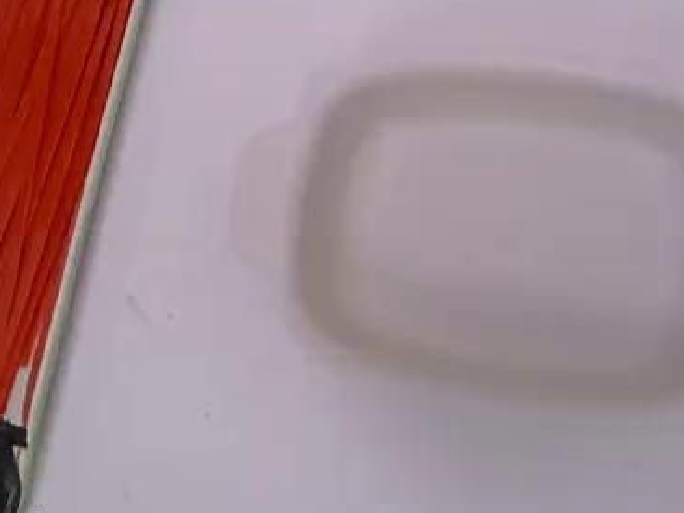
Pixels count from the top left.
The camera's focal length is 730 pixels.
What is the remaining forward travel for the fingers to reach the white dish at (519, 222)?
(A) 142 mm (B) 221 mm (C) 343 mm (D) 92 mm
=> B
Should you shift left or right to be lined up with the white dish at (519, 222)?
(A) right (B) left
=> A
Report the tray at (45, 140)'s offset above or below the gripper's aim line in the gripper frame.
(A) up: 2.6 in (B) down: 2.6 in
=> B
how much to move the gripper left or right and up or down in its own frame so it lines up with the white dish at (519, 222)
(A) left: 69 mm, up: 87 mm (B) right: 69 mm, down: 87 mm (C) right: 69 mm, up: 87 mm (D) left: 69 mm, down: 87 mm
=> B
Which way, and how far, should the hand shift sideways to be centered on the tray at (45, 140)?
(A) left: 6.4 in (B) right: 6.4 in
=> A
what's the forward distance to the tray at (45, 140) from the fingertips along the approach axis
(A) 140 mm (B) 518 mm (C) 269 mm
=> C
